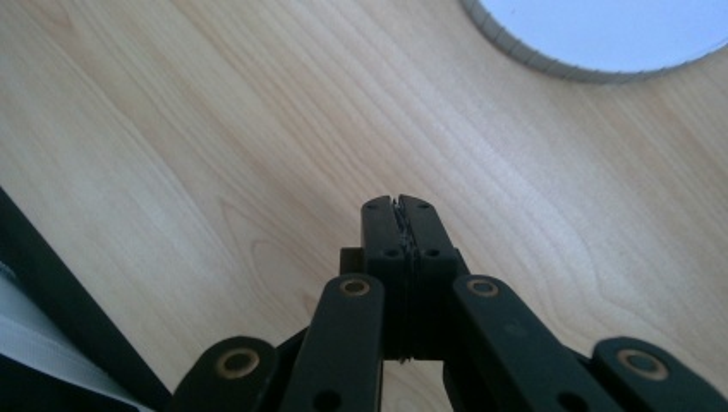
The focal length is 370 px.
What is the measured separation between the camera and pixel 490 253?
0.655 feet

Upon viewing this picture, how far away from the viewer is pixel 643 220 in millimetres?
192

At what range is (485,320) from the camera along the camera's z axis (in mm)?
62

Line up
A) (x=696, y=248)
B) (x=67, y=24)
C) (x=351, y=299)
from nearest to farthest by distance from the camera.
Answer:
(x=351, y=299)
(x=696, y=248)
(x=67, y=24)

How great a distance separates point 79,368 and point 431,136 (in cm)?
29.8

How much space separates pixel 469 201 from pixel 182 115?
0.556ft

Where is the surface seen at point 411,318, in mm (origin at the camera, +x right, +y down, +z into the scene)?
(10, 25, 81)

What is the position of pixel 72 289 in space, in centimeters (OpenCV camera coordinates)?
(-17.7, 5.1, 22.6)

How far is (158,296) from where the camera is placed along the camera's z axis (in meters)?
0.218

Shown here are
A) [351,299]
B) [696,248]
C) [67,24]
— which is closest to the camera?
[351,299]

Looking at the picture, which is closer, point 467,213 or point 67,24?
point 467,213

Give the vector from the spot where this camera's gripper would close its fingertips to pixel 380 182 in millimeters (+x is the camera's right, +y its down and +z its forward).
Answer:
(0, -19, 92)

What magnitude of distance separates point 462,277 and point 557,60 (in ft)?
0.508

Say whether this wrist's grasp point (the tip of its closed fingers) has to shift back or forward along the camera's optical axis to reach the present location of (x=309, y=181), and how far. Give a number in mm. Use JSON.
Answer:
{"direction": "forward", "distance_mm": 96}

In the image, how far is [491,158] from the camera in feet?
0.651

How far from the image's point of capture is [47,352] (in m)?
0.264

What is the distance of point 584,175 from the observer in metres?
0.194

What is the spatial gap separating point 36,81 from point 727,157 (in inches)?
15.19

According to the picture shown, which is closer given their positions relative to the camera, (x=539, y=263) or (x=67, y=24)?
(x=539, y=263)

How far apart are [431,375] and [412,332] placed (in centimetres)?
14.2

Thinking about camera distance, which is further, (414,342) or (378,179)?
(378,179)

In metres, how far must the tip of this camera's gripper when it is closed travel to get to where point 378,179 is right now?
0.095

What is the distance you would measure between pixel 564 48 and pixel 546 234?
3.66 inches

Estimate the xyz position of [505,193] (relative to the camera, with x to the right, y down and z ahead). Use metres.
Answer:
(0.076, -0.007, 0.198)

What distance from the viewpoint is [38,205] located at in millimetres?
225

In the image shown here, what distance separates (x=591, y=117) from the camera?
0.193 metres

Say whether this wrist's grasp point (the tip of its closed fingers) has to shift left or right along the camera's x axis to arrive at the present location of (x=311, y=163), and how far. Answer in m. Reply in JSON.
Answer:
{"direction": "left", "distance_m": 0.038}
